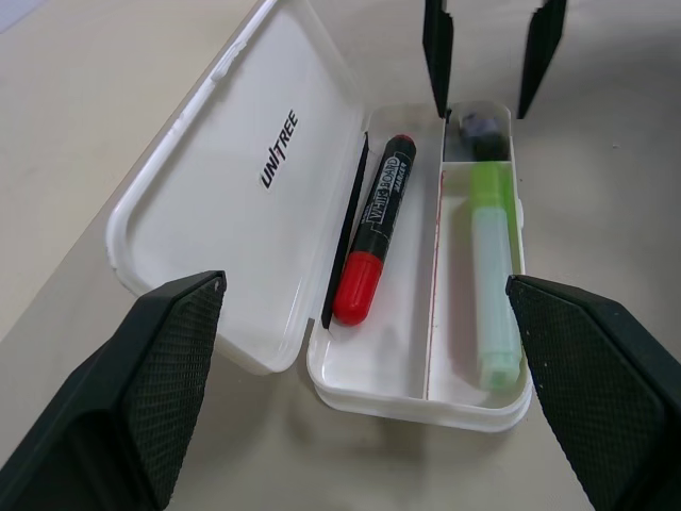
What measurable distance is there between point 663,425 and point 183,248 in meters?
0.131

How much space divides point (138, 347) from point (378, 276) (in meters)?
0.143

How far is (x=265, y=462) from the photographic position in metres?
0.163

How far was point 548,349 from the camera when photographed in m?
0.084

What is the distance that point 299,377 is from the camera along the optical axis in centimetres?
18.5

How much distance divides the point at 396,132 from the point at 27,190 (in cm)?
29.4

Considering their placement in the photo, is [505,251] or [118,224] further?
[505,251]

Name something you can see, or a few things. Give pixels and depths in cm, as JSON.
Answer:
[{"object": "red marker", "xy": [377, 227], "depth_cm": 21.0}, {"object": "thin black strip", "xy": [347, 229], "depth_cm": 21.7}]

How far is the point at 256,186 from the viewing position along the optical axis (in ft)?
0.598

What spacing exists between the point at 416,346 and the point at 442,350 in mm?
11

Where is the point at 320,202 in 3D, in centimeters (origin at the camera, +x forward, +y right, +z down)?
(22.2, -1.0, -2.8)

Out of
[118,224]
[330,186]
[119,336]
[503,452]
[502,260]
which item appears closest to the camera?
[119,336]

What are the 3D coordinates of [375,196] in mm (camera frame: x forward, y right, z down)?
(223, 19, -32)

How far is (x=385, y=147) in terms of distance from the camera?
0.822 ft

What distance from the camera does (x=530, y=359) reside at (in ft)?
0.300

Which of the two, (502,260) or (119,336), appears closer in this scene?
(119,336)

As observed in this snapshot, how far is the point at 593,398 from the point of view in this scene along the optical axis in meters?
0.069

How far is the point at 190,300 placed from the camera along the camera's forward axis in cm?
8.1
